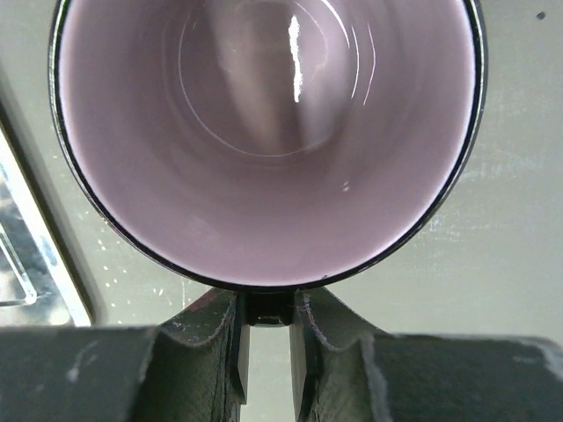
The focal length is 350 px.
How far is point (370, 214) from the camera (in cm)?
9.9
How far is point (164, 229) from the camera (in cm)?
9.4
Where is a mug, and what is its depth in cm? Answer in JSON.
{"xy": [266, 144], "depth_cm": 15.7}
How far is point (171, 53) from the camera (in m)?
0.130
